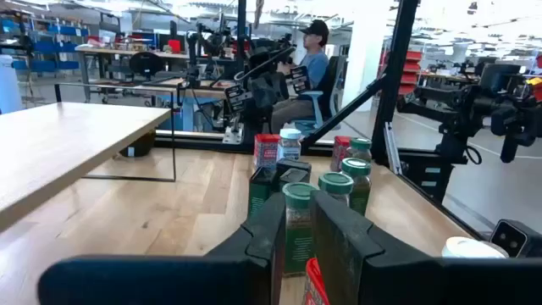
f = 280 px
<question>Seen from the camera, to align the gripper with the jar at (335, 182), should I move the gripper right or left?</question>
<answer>right</answer>
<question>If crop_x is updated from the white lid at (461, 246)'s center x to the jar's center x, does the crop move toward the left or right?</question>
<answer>left</answer>
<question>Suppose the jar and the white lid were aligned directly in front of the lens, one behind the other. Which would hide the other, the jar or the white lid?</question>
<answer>the white lid</answer>
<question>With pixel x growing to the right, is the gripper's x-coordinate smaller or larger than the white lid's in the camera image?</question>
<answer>smaller</answer>
